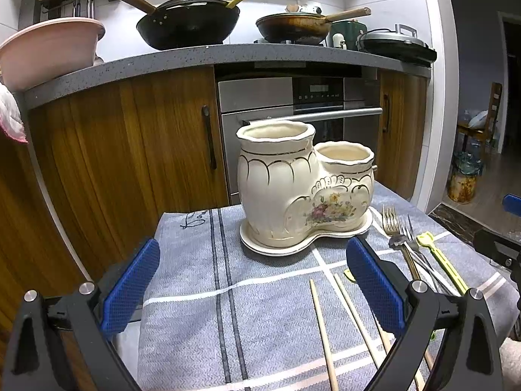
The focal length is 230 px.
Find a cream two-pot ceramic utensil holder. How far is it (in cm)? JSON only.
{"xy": [296, 188], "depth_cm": 22.8}
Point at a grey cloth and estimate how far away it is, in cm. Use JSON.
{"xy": [206, 335], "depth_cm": 17.9}
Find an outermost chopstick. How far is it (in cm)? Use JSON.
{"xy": [313, 289], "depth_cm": 22.4}
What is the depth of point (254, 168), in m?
0.232
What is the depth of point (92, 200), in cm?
46.3
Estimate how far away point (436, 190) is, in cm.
99.8
